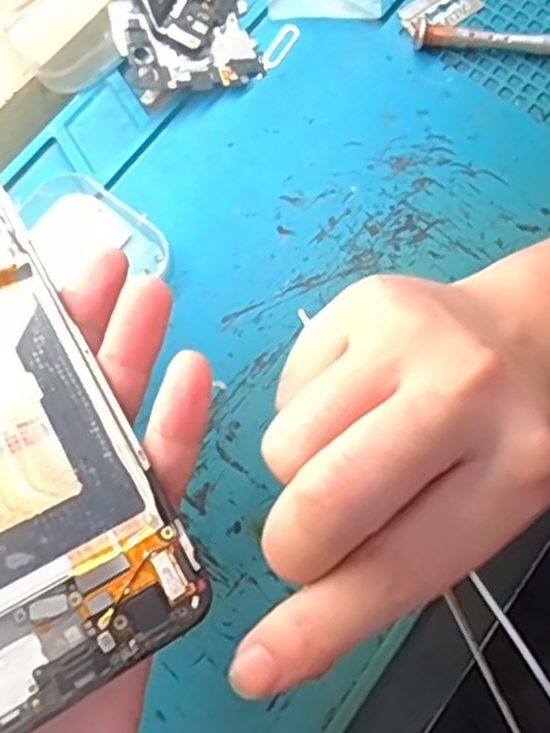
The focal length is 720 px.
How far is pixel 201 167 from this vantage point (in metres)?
0.32

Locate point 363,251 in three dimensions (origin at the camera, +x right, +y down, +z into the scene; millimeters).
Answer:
(38, -50, 306)

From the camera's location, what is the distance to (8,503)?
7.53 inches

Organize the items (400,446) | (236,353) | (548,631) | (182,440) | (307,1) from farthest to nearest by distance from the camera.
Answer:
1. (548,631)
2. (307,1)
3. (236,353)
4. (182,440)
5. (400,446)

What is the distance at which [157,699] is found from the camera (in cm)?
27.5

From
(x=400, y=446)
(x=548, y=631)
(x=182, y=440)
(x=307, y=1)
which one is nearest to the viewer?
(x=400, y=446)

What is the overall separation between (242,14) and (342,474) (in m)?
0.26

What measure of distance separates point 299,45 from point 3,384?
21.9 cm

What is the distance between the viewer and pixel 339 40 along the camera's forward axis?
1.080 feet

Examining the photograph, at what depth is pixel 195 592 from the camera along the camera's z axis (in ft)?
0.62

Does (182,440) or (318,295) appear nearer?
(182,440)

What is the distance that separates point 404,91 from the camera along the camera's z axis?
0.32 metres

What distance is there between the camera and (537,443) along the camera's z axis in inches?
6.79

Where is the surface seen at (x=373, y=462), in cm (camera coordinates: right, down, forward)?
(2.2, 2.1, 15.9)

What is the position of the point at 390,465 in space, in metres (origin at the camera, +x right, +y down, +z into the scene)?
(0.026, 0.022, 0.160)

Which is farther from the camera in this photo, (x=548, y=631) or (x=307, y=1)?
(x=548, y=631)

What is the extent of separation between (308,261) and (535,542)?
0.15 meters

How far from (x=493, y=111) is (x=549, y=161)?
35 millimetres

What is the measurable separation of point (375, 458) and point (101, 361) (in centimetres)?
9.0

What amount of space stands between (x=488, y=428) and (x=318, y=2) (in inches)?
9.83

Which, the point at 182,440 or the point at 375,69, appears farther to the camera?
the point at 375,69

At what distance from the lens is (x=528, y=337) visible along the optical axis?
0.715 feet

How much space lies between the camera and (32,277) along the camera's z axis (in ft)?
0.71
